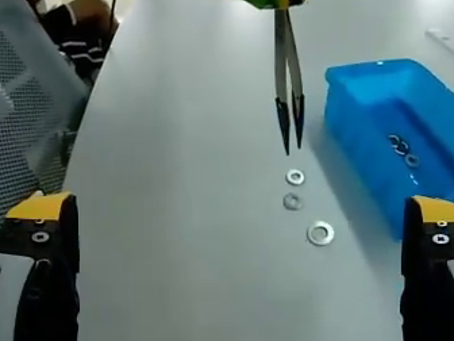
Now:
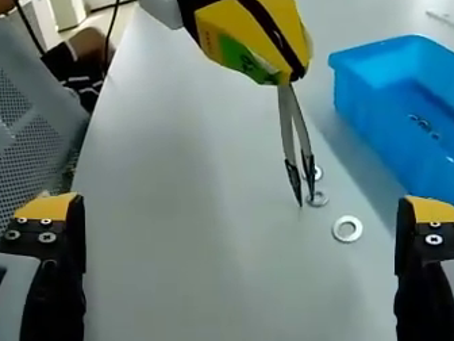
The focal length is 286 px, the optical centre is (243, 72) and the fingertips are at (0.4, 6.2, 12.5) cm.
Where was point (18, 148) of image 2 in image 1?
[17, 117]
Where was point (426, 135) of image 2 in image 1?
[403, 158]
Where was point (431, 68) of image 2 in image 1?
[419, 94]
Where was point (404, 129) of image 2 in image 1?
[384, 148]
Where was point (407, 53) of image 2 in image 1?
[399, 77]
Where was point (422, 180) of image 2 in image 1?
[393, 200]
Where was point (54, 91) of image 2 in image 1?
[56, 61]
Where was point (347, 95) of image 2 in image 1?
[337, 109]
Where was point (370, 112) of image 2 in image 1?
[356, 128]
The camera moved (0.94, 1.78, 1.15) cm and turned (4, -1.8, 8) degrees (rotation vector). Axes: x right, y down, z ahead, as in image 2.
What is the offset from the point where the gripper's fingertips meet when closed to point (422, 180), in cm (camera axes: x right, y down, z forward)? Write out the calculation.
In image 1: (393, 200)
Lens distortion: large, but it has little effect on this depth
With the camera's turn undone = (393, 200) rotated by (-4, 1.8, -8) degrees = (429, 203)
Disparity in y = 203 - 180 = 23 px
Pixels from centre = 203 - 72 = 131 px
Depth = (focal length * move down - pixels from centre * move ahead) / disparity = (286 * 1.78 - 131 * 1.15) / 23 = (509.08 - 150.65) / 23 = 358.43 / 23 = 15.6 cm
Right of the camera: about 12.1 cm
Down from the camera: about 7.4 cm
Offset = (right, down, depth) - fingertips = (12.1, 7.4, 15.6) - (0.4, 6.2, 12.5) = (11.7, 1.2, 3.1) cm
Between the fingers? no
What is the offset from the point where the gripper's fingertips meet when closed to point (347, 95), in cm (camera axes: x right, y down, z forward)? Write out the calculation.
In image 1: (337, 109)
Lens distortion: small
With the camera's turn undone = (337, 109) rotated by (-4, 1.8, -8) degrees = (354, 116)
Disparity in y = 116 - 95 = 21 px
Pixels from centre = 116 - 72 = 44 px
Depth = (focal length * move down - pixels from centre * move ahead) / disparity = (286 * 1.78 - 44 * 1.15) / 21 = (509.08 - 50.6) / 21 = 458.48 / 21 = 21.8 cm
Right of the camera: about 8.4 cm
Down from the camera: about 1.9 cm
Offset = (right, down, depth) - fingertips = (8.4, 1.9, 21.8) - (0.4, 6.2, 12.5) = (8.0, -4.3, 9.3) cm
Between the fingers? no
